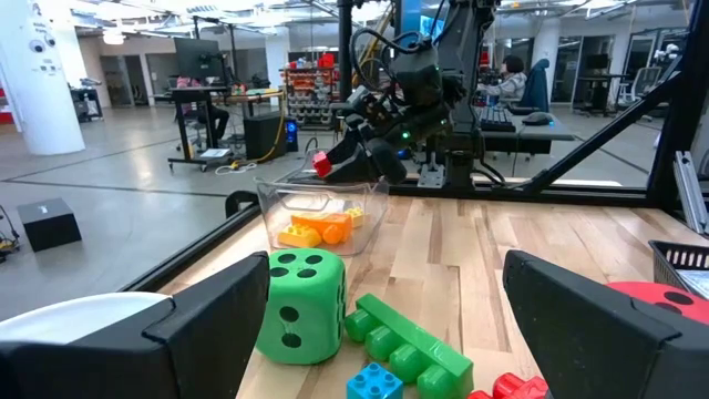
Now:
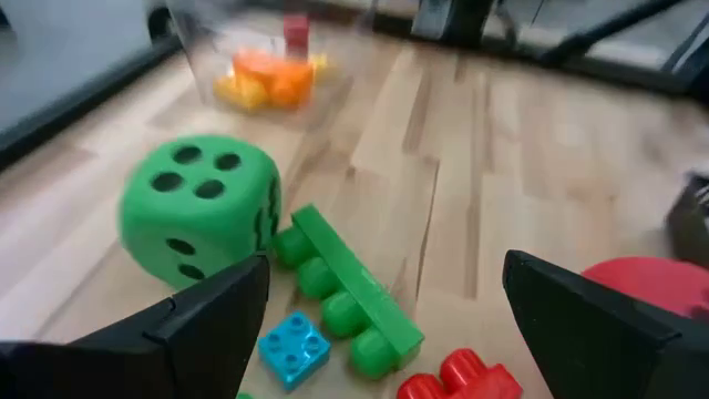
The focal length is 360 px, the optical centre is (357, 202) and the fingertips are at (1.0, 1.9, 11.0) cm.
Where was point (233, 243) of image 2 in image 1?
[324, 305]
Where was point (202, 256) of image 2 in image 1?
[302, 320]
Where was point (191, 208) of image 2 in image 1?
[297, 283]
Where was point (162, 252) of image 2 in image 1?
[274, 322]
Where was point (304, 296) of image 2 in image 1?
[374, 360]
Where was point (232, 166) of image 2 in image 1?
[317, 261]
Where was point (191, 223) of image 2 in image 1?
[298, 291]
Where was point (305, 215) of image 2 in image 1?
[365, 299]
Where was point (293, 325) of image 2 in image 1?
[371, 369]
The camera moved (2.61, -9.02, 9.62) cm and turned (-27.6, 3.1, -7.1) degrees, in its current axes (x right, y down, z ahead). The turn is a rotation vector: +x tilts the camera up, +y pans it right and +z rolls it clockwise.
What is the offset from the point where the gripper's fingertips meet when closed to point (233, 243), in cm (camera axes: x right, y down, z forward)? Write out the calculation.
Same point in image 1: (324, 305)
Lens distortion: small
Without the rotation = (324, 305) rotated by (27.6, -3.1, 7.1) degrees = (303, 122)
Shift in y = 122 - 243 = -121 px
Pixels from centre = 122 - 202 = -80 px
Depth = (focal length × move down - pixels from centre × move ahead) / shift = (360 × (-9.02) - (-80) × 9.62) / (-121) = (-3247.2 - (-769.6)) / (-121) = -2477.6 / (-121) = 20.5 cm
Right of the camera = (x - centre x) × depth / focal length = (233 - 357) × 20.5 / 360 = -7.1 cm
Down from the camera = (y - centre y) × depth / focal length = (243 - 202) × 20.5 / 360 = 2.3 cm
Offset = (right, down, depth) - fingertips = (-7.1, 2.3, 20.5) - (1.0, 1.9, 11.0) = (-8.1, 0.4, 9.5) cm
Would closing now pinch that exact spot? no
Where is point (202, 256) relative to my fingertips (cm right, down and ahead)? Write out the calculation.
Same point in image 1: (302, 320)
Lens distortion: small
Without the rotation = (302, 320) rotated by (27.6, -3.1, 7.1) degrees = (281, 134)
Shift in y = 134 - 256 = -122 px
Pixels from centre = 134 - 202 = -68 px
Depth = (focal length × move down - pixels from centre × move ahead) / shift = (360 × (-9.02) - (-68) × 9.62) / (-122) = (-3247.2 - (-654.16)) / (-122) = -2593.04 / (-122) = 21.3 cm
Right of the camera = (x - centre x) × depth / focal length = (202 - 357) × 21.3 / 360 = -9.2 cm
Down from the camera = (y - centre y) × depth / focal length = (256 - 202) × 21.3 / 360 = 3.2 cm
Offset = (right, down, depth) - fingertips = (-9.2, 3.2, 21.3) - (1.0, 1.9, 11.0) = (-10.2, 1.3, 10.3) cm
Would closing now pinch that exact spot? no
